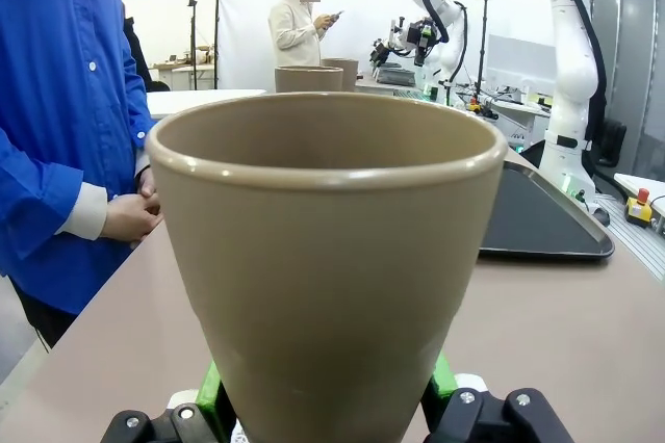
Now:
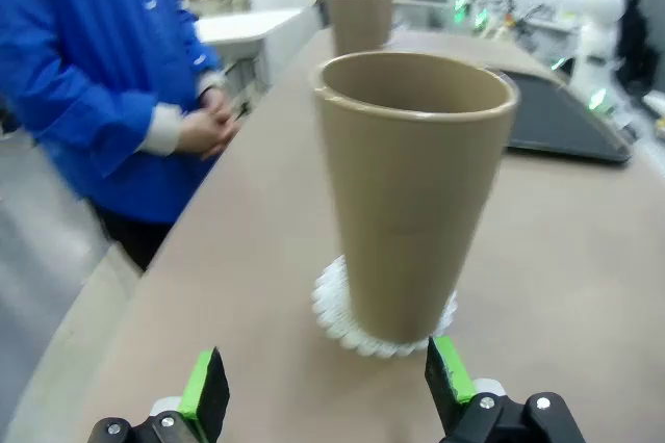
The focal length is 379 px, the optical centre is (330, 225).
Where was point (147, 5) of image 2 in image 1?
[88, 67]
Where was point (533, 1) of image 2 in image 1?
[500, 84]
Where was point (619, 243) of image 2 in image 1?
[610, 363]
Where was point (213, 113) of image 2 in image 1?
[146, 198]
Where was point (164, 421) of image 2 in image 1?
on the gripper
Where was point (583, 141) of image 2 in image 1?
[560, 236]
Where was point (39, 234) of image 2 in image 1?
out of view
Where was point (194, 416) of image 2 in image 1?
on the gripper
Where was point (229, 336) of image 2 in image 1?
out of view
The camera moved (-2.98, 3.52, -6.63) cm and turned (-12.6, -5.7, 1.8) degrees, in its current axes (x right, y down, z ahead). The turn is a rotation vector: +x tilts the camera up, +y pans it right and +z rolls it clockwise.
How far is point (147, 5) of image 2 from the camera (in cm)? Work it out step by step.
Match in image 1: (88, 67)
Lens distortion: too large to triangulate
Depth by eye ≈ 46.6 cm
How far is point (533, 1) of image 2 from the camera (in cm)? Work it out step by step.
Match in image 1: (500, 84)
Lens distortion: too large to triangulate
Depth by eye ≈ 192.9 cm
